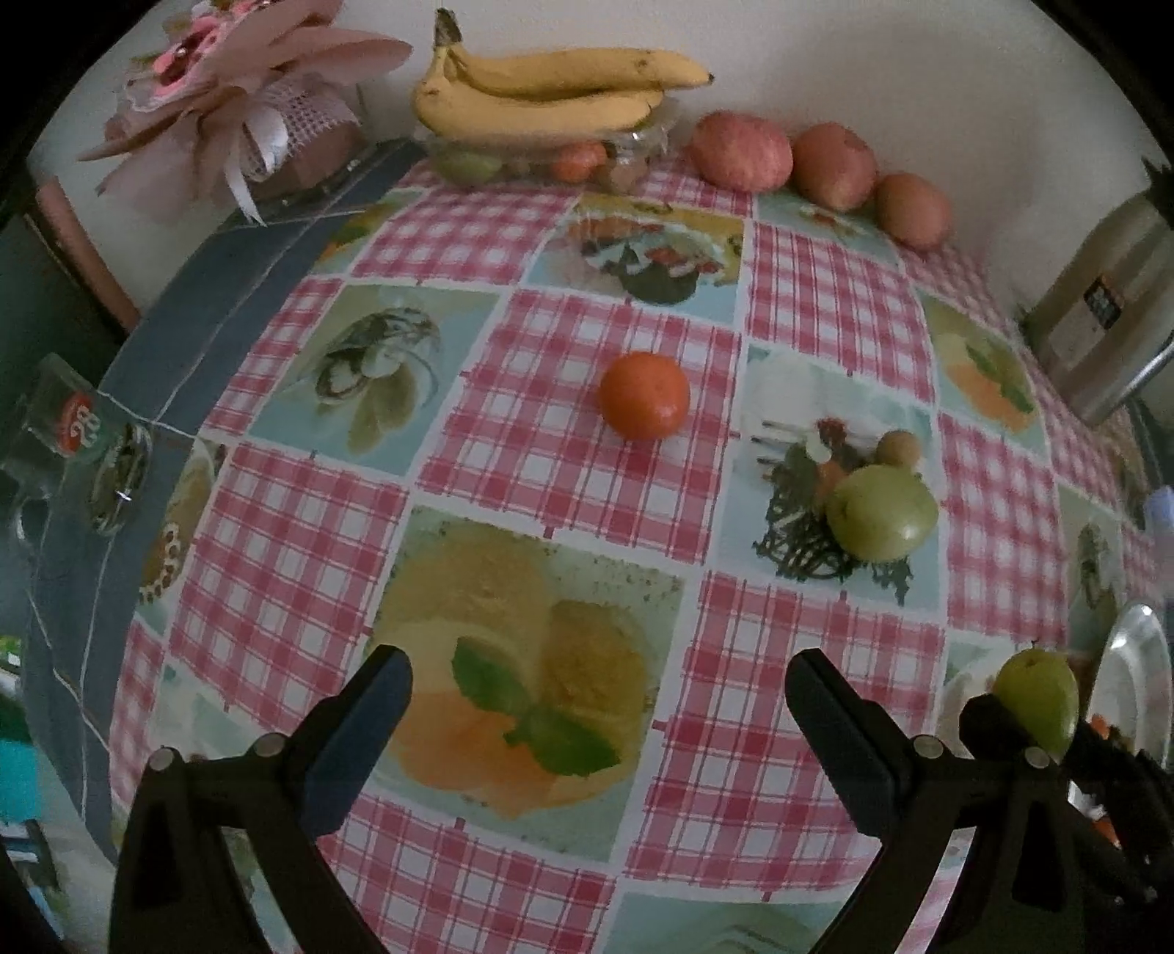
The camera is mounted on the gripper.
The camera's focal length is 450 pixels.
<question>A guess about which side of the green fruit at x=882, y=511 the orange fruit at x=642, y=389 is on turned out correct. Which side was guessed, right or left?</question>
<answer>left</answer>
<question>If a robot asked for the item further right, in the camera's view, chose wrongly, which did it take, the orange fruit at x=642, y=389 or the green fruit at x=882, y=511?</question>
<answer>the orange fruit</answer>
